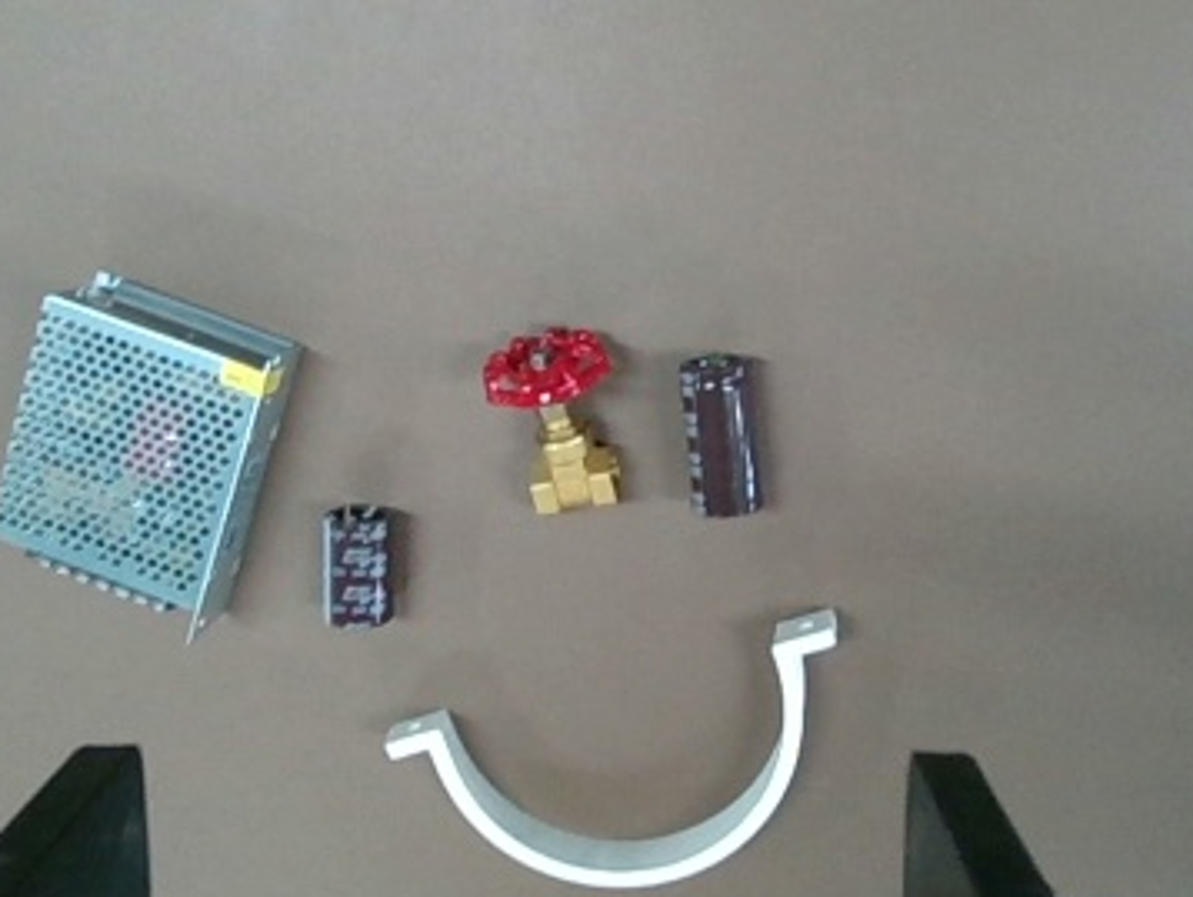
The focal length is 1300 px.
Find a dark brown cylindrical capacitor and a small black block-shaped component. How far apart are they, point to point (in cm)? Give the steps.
Dark brown cylindrical capacitor: pixel (721, 431), depth ~ 51.0 cm
Small black block-shaped component: pixel (358, 565), depth ~ 53.7 cm
Gap in the image plane ~ 15.9 cm
Depth gap = 53.7 - 51.0 = 2.7 cm
Distance = sqrt(gap in the image plane**2 + depth gap**2) = sqrt(15.9**2 + 2.7**2) = 16.1 cm
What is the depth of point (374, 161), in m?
0.54
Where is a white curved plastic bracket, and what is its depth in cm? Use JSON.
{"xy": [614, 865], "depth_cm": 55.3}
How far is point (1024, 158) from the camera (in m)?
0.51
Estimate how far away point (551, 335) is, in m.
0.53
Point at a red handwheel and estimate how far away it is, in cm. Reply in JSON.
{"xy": [544, 368], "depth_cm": 50.6}
